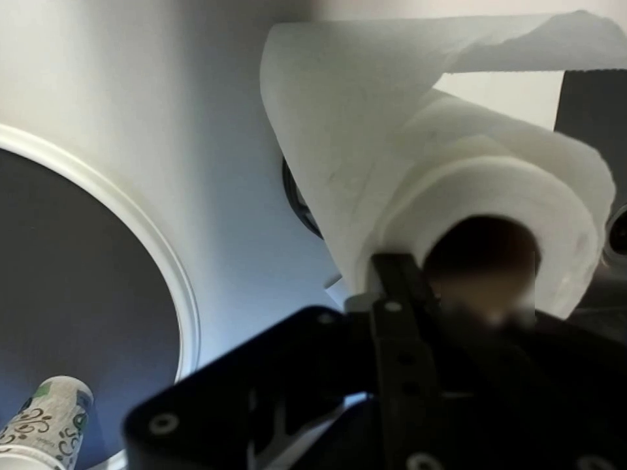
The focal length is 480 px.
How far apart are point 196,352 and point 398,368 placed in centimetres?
46.7

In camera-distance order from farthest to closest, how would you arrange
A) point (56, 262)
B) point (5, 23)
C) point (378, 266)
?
point (56, 262) > point (5, 23) > point (378, 266)

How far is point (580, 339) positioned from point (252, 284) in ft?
1.400

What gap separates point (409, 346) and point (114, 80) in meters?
0.411

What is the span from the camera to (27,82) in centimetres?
41.8

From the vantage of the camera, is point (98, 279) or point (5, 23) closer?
point (5, 23)

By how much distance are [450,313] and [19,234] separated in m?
0.455

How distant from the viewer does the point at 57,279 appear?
1.553 feet

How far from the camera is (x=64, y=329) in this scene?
494mm

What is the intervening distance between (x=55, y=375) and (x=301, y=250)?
0.299 meters

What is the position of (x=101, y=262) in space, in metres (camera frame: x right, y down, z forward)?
(-0.210, 0.027, 0.471)

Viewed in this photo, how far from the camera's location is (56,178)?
435 millimetres

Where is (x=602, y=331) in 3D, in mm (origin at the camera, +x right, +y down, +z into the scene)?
(488, 163, 820)

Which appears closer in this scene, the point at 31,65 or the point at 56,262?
the point at 31,65

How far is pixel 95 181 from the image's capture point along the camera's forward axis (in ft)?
1.448

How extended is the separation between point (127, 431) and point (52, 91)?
428 millimetres

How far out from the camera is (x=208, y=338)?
53.6 centimetres

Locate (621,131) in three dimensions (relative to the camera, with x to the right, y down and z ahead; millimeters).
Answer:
(451, -152, 713)

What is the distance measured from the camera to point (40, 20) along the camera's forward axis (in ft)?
1.320

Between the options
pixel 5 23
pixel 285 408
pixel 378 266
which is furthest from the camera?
pixel 5 23

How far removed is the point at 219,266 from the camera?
50.4 cm

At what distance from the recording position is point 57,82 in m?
0.421

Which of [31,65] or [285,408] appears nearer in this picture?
[285,408]
